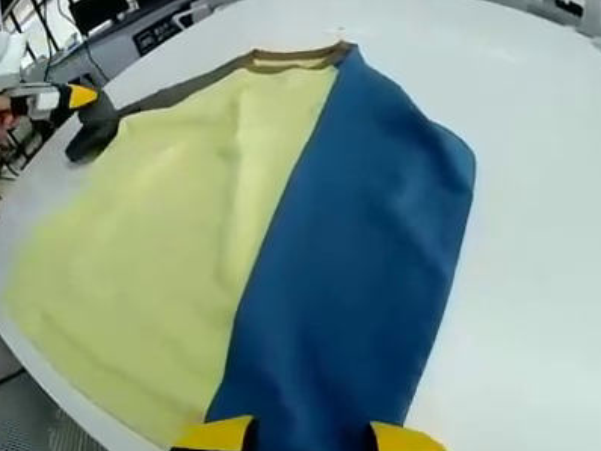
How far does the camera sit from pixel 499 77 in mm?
308

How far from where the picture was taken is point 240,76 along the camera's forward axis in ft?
1.161

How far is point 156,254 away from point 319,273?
117mm

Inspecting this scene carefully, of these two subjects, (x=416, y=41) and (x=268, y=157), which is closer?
(x=268, y=157)

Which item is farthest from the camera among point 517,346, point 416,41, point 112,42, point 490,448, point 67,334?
point 112,42

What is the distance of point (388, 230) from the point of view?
18.2 centimetres

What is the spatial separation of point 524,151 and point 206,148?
27.7 cm

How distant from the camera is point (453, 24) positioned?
45.9 cm

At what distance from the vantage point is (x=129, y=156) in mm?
298

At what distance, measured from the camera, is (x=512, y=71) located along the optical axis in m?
0.321

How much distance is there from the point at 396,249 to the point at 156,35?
2.360 m

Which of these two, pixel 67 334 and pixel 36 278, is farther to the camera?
pixel 36 278

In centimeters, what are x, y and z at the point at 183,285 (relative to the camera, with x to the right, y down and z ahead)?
(-7.3, 3.6, 18.6)

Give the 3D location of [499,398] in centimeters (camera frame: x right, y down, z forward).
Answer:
(9.7, 8.0, 11.5)

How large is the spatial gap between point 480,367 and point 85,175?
0.411 meters

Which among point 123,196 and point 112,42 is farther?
point 112,42

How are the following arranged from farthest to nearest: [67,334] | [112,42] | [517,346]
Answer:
1. [112,42]
2. [67,334]
3. [517,346]

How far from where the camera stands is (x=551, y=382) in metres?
0.112

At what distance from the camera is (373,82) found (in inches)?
10.79

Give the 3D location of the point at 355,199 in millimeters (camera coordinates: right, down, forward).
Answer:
(35, -17, 202)

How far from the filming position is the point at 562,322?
13.0cm

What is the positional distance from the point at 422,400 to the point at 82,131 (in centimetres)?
46.1

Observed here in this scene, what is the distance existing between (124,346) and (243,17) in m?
0.764
